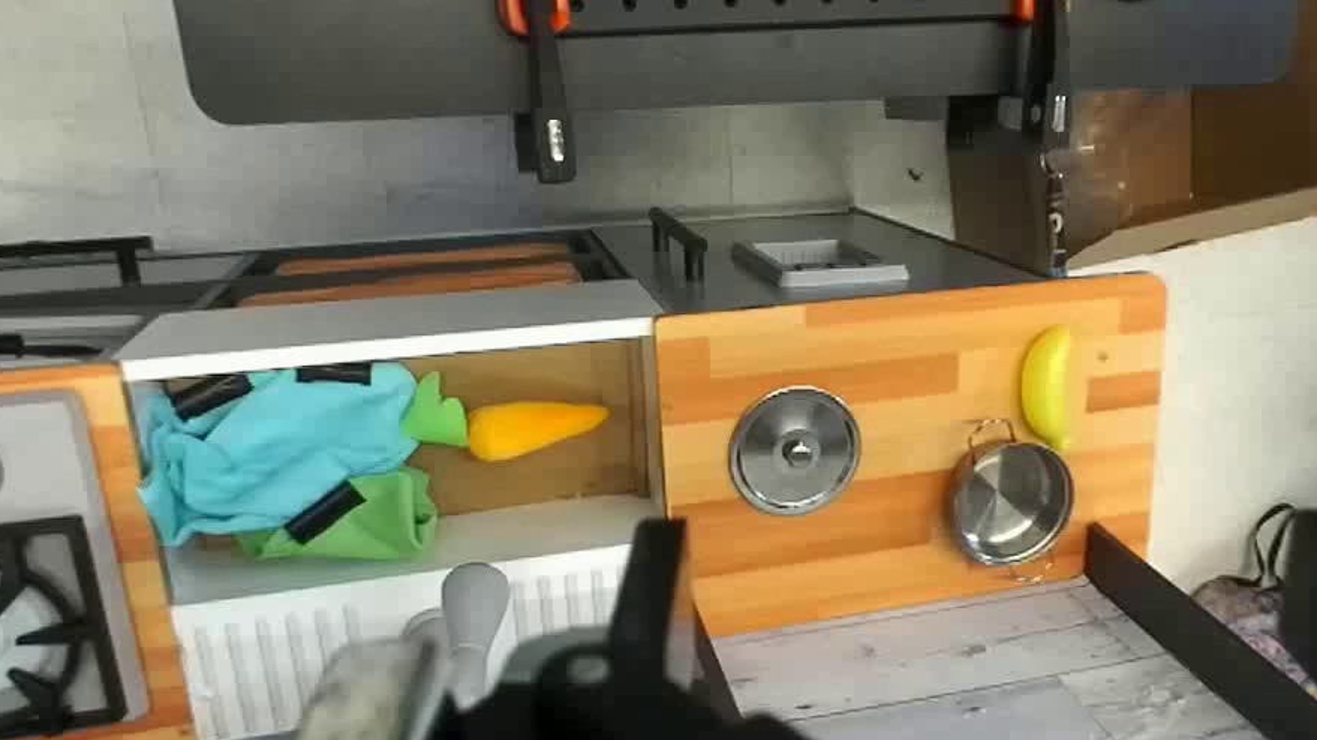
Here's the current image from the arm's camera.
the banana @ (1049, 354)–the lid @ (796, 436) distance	20.2 centimetres
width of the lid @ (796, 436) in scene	9.7 centimetres
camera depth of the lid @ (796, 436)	80.5 centimetres
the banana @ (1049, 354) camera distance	83.0 centimetres
